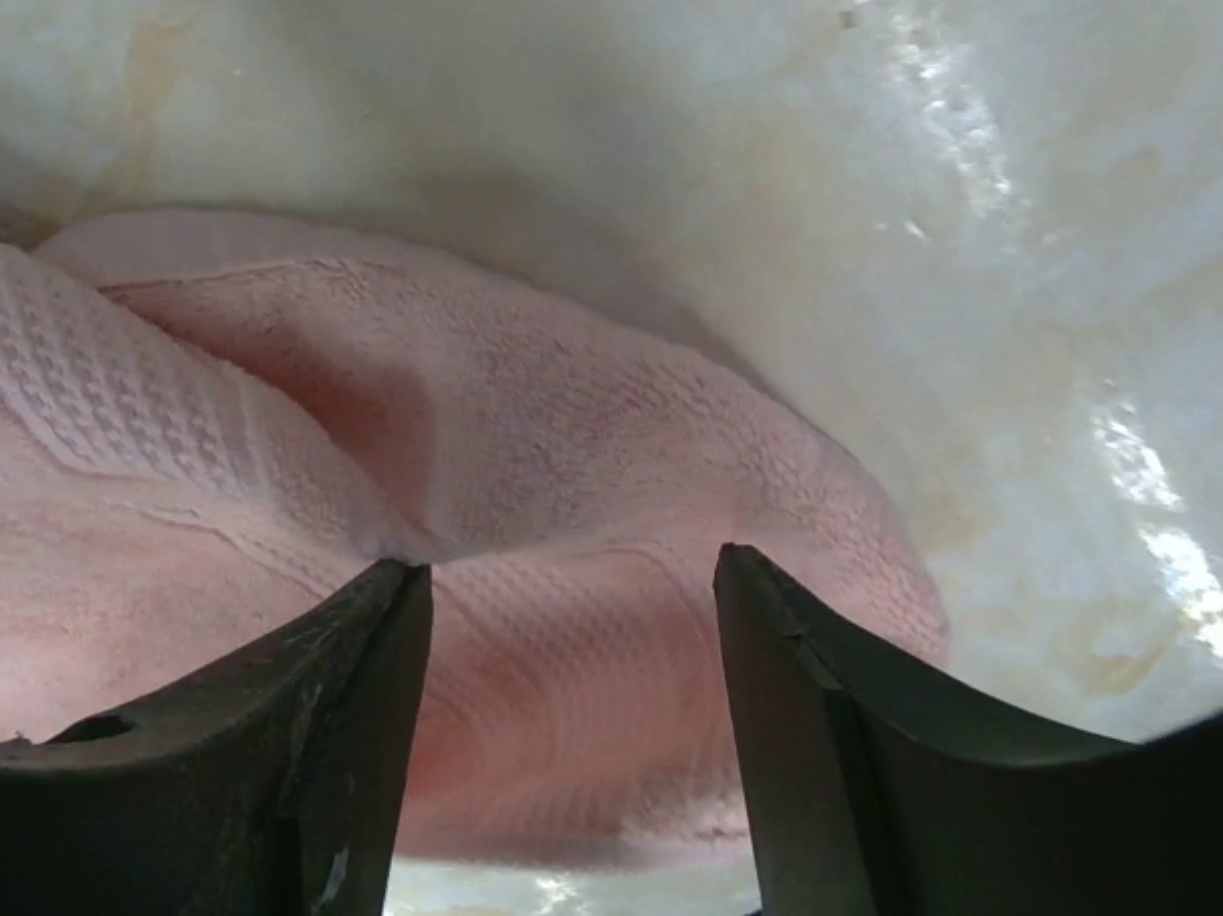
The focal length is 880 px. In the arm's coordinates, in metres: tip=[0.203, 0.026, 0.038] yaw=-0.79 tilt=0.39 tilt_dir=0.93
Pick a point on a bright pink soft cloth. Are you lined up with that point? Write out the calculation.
Bright pink soft cloth: at (75, 477)
Spot straight below the gripper: (586, 505)
Offset right in the image ≈ -0.082 m
Offset up in the image ≈ 0.015 m
Image right, in the arm's axes = (cos(yaw), sin(yaw)) = (cos(-0.79), sin(-0.79)) = (0.704, -0.710)
Image up, in the arm's axes = (-sin(yaw), cos(yaw)) = (0.710, 0.704)
Move = offset right × image right + offset up × image up = -0.082 × (0.704, -0.710) + 0.015 × (0.710, 0.704) = (-0.047, 0.069) m
New position = tip + move = (0.203, 0.026) + (-0.047, 0.069) = (0.156, 0.095) m
Distance to move = √((-0.047)² + 0.069²) = 0.083 m
Lined up (within 0.02 m)? 0.083 ≥ 0.02, so no
